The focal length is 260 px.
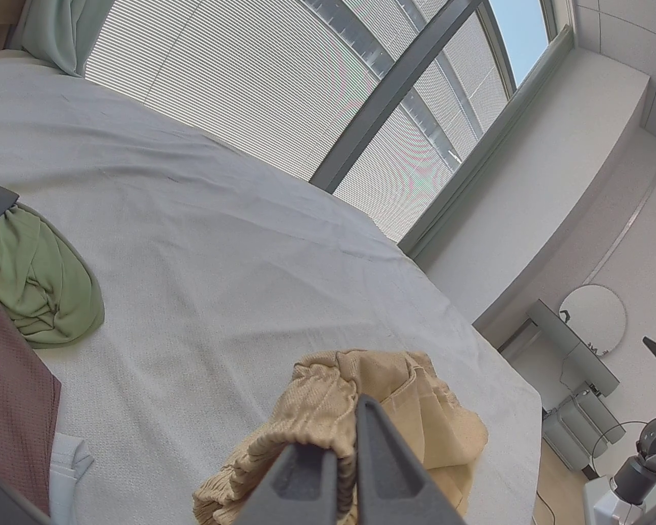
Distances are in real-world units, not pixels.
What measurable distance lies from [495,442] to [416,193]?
1799 millimetres

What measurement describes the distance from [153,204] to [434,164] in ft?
6.30

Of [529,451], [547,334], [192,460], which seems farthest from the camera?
[547,334]

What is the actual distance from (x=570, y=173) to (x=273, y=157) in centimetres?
214.3

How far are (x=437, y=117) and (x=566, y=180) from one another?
1.12 metres

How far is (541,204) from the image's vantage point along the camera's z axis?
5.313 feet

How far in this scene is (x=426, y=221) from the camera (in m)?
2.02

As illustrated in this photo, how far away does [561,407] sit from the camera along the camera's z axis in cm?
159.9

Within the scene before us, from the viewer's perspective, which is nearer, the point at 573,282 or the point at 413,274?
the point at 413,274

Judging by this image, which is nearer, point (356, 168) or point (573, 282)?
point (356, 168)

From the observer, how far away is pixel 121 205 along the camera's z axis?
1.046 feet

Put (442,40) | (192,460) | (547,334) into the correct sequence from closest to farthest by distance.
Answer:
(192,460)
(442,40)
(547,334)

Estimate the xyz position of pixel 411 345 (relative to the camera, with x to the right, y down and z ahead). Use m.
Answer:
(0.178, 0.178, 0.536)

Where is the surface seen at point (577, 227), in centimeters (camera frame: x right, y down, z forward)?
(232.6, -32.4, 185.5)

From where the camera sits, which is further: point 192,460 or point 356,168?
point 356,168

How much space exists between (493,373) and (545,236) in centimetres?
149.3

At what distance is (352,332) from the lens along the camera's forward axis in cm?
44.8

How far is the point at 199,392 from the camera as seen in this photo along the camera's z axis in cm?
21.1

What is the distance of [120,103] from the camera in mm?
616

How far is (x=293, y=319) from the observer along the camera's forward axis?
0.38 metres

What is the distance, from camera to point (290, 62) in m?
1.04

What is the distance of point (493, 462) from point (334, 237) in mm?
709

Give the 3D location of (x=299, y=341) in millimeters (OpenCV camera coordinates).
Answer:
(-39, 107, 349)
